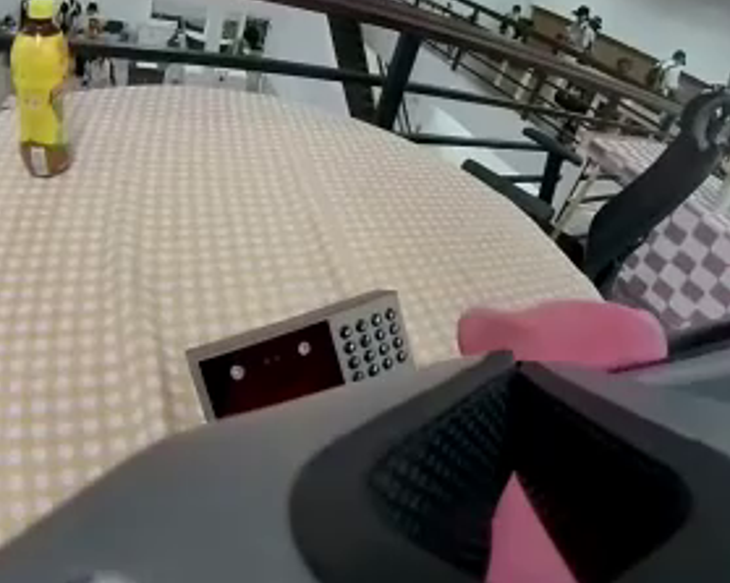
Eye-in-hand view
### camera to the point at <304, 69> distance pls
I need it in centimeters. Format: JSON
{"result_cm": 105.6}

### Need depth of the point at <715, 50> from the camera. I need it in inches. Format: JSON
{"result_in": 147.8}

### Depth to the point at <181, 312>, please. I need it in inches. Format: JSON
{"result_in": 17.5}

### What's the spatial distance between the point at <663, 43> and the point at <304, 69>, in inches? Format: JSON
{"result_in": 279.0}

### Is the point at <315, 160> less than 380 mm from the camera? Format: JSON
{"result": false}

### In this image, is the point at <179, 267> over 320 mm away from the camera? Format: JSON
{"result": true}

